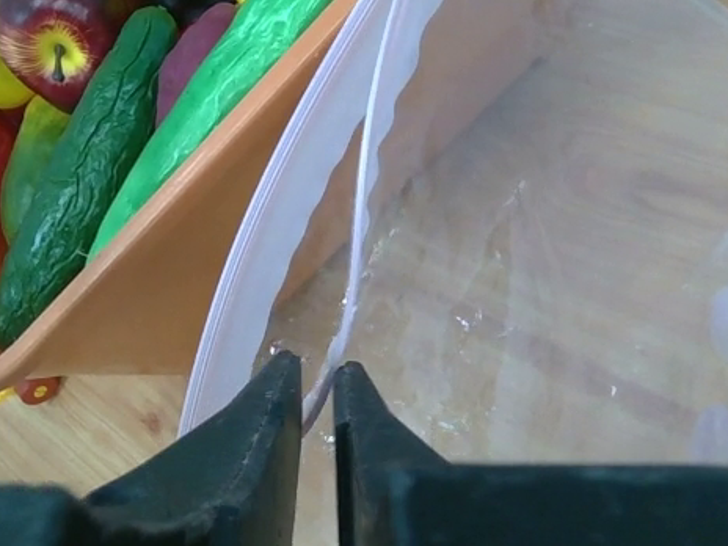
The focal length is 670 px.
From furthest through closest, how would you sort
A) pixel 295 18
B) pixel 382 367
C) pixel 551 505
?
pixel 382 367
pixel 295 18
pixel 551 505

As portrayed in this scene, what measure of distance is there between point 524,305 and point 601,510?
0.318 meters

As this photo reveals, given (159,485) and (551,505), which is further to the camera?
(159,485)

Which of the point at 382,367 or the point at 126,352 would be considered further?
the point at 382,367

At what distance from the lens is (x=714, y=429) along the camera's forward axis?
0.975 feet

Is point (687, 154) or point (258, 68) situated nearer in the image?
point (258, 68)

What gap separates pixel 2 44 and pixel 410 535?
33.3cm

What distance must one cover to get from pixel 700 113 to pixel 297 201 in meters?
0.258

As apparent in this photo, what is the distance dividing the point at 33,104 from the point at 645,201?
0.315 metres

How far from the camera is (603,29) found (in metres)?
0.354

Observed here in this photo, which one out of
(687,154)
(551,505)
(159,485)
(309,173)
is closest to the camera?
(551,505)

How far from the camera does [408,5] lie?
0.136 meters

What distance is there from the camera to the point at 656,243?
323 millimetres

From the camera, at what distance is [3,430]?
489 mm

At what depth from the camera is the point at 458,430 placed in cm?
34.5

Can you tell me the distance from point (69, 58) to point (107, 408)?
0.804 feet

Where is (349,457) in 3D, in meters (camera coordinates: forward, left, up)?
(0.092, 0.002, -0.025)

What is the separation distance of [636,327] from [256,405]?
0.255 meters

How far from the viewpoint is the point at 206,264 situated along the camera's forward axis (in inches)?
11.30

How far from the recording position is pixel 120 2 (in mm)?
298

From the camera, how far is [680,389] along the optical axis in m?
0.306

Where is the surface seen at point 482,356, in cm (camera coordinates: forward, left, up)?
(34.8, -6.1, -4.3)

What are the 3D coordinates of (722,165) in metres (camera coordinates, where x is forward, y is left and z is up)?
(0.317, -0.166, 0.050)
